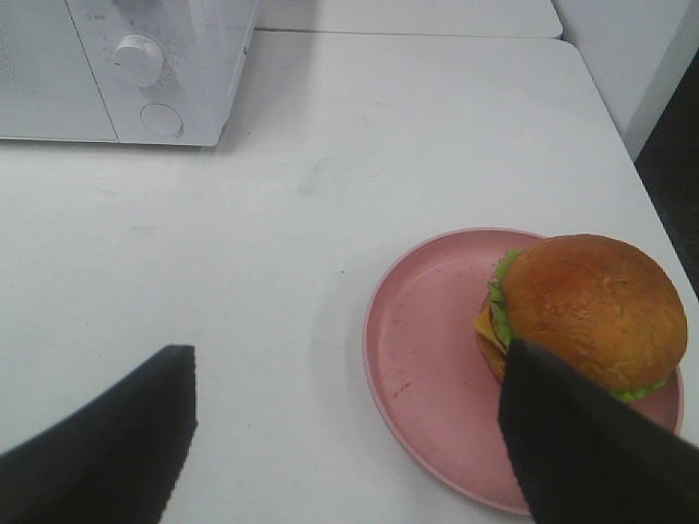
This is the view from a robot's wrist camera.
Operator: Could you check if the point at (114, 116) is closer to the camera than 200 mm? Return a boolean.
Robot: false
Operator: Distance between the point at (470, 34) and the point at (223, 320) please
Robot: about 492 mm
Operator: From where this photo was taken, how far away is the point at (223, 320)?
Robot: about 416 mm
Operator: how far away is the point at (117, 496) from the point at (31, 78)
Robot: about 485 mm
Operator: Find the distance between the point at (2, 116) and the camera.
Robot: about 500 mm
Operator: What's the camera's distance to the point at (117, 496)?
Robot: about 82 mm
Operator: Please compare the point at (31, 78) and the point at (470, 34) and say which is nearer to the camera.
Robot: the point at (31, 78)
